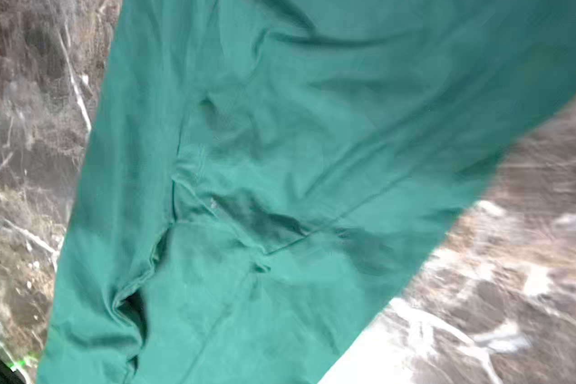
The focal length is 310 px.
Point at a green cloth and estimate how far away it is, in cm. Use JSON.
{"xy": [324, 91], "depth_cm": 19.3}
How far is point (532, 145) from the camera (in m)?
0.159
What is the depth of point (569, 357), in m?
0.167
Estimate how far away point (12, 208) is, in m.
0.344
